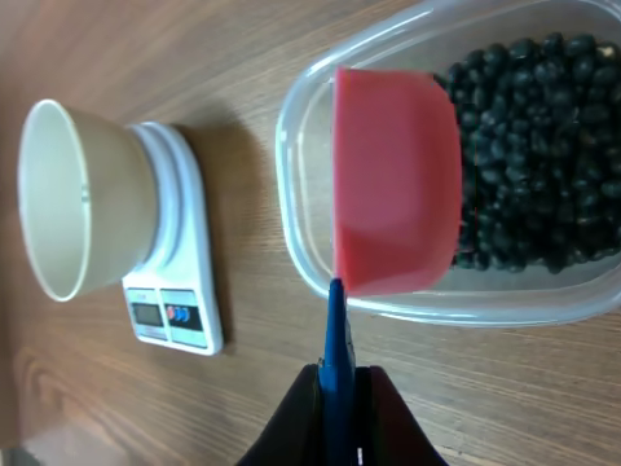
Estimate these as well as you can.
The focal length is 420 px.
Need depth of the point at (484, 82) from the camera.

164mm

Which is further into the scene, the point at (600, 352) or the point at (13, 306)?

the point at (13, 306)

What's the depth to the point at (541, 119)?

151mm

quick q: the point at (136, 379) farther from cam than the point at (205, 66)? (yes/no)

yes

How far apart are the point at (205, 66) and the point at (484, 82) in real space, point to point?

283mm

